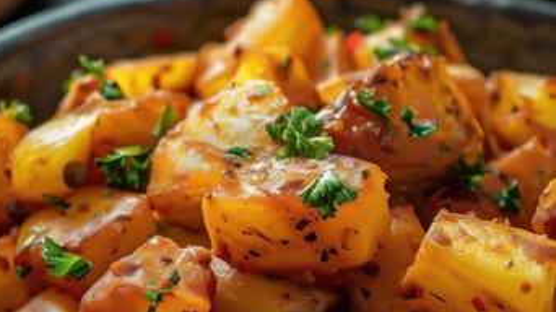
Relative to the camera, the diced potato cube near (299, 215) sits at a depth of 34.3cm.
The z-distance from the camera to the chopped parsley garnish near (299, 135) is 36.1cm.
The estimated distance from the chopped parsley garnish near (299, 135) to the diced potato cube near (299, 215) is 2.2cm.
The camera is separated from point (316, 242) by 34.5cm.
